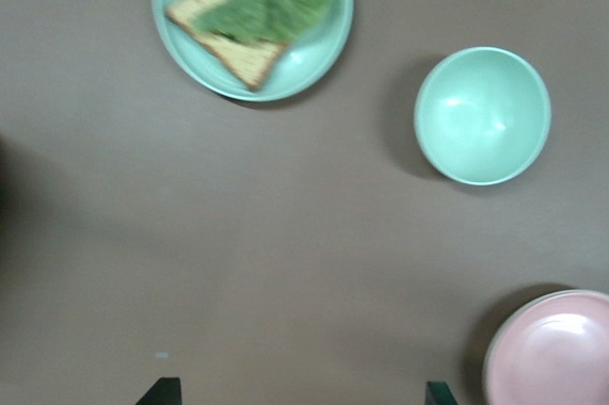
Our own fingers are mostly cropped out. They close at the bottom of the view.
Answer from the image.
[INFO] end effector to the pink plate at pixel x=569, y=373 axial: 12.1in.
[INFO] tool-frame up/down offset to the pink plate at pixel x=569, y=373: Down by 4.4in.
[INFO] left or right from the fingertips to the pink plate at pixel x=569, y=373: Right.
